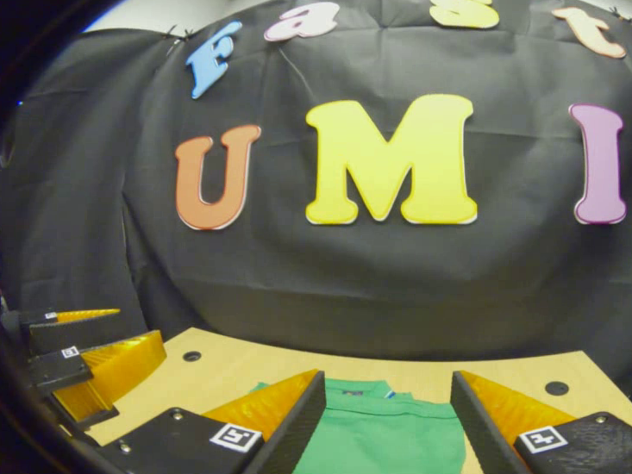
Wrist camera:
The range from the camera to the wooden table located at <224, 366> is 570 millimeters.
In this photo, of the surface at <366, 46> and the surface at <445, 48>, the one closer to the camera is the surface at <445, 48>.
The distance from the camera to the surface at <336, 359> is 578 millimeters.
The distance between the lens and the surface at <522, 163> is 415 millimeters.
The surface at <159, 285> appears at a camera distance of 816 millimeters.
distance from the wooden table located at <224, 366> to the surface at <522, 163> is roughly 823 millimeters
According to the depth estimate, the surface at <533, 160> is 402 millimeters from the camera.
